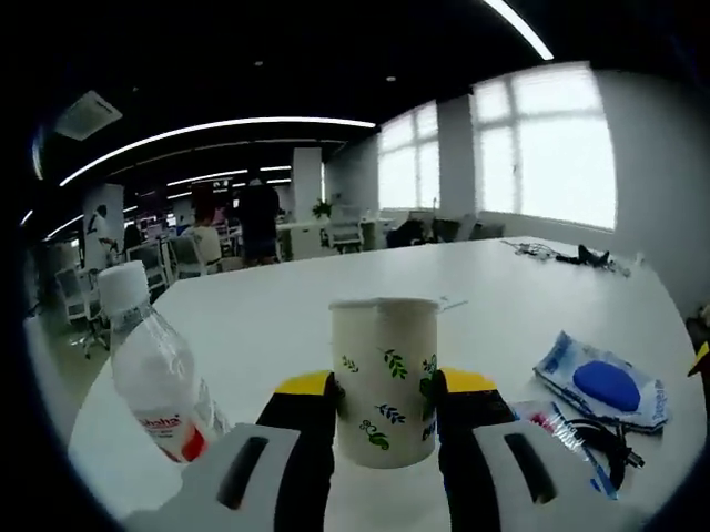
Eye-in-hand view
[request] Estimate how far point [527, 160] lies from point [427, 323] in the physical scene. No need to be exact.
[reply] Around 274 centimetres.
[request] farther from camera: point [527, 160] than point [424, 177]? (Y/N)
[reply] N.
[request] From where this photo was taken, how far away is point [530, 327]? No need to be exact.
[reply] Around 34 centimetres.
[request] I want the depth gap: how far behind point [251, 427] is point [428, 149]? No need to be exact.
[reply] Around 319 centimetres.
[request] How far does the camera sit from point [205, 251]? No need to be exact.
[reply] Around 169 centimetres.
